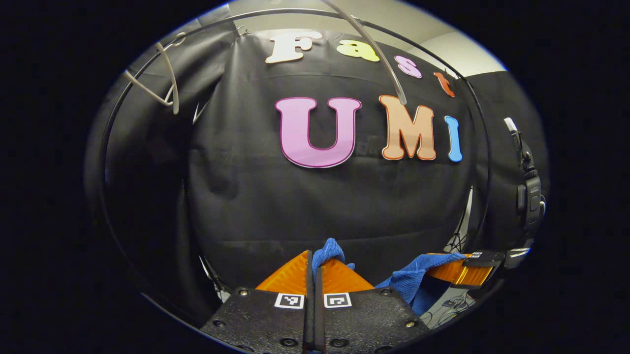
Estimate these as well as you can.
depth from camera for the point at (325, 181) 52.7 cm
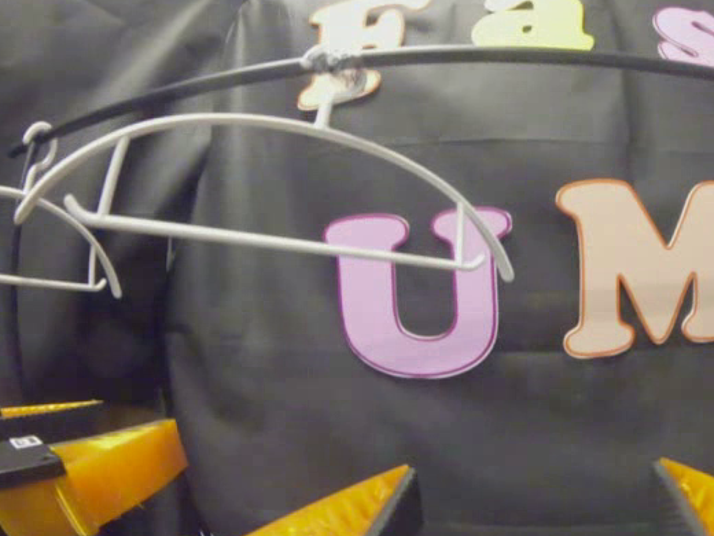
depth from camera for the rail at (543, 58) 30.6 cm
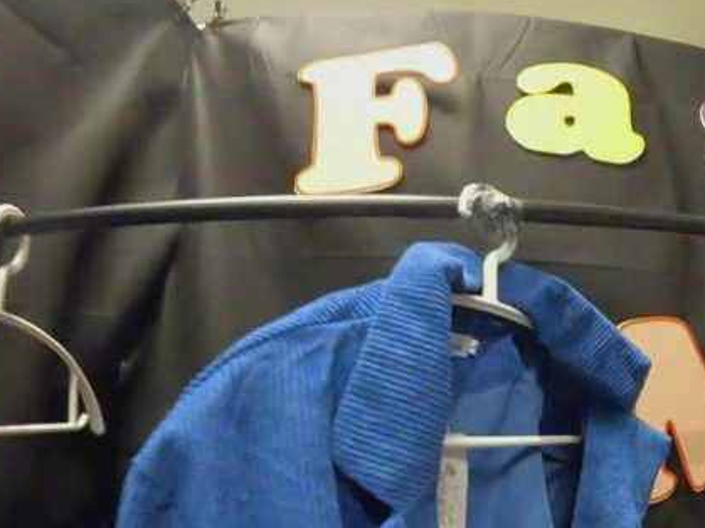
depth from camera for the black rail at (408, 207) 35.6 cm
